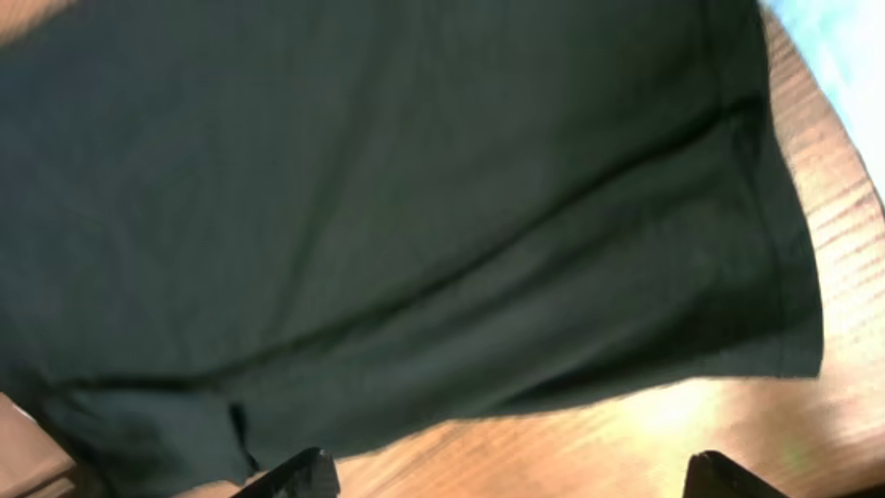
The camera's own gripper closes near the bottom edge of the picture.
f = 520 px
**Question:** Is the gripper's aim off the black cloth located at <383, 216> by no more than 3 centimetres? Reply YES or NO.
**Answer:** NO

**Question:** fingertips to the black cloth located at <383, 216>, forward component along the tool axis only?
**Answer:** around 8.5 inches

